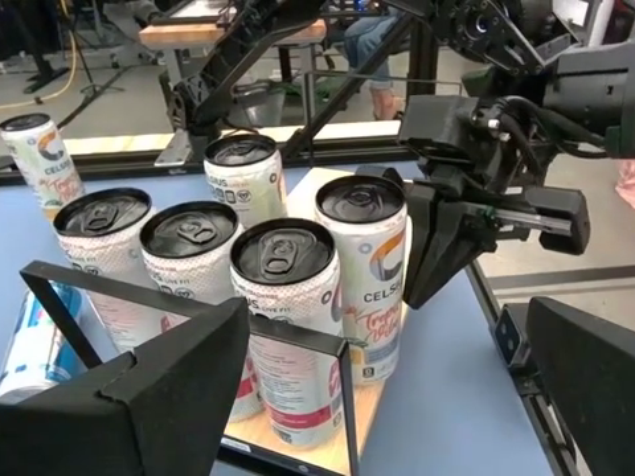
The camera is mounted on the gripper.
What vertical jog, in the gripper's frame, puts the fingertips in line with the blue can at x=41, y=364?
=> Roughly 16.0 cm down.
Find the left/right offset of the pale can at x=99, y=222 relative to the tips of the gripper.
=> From here, 15.5 cm left.
Along the approach direction, how far is the blue can at x=41, y=364 past the fingertips?
=> Looks like 19.8 cm.
How far left/right must the TCP travel to sit in line with the blue can at x=41, y=364?
=> Looks like 26.7 cm left.
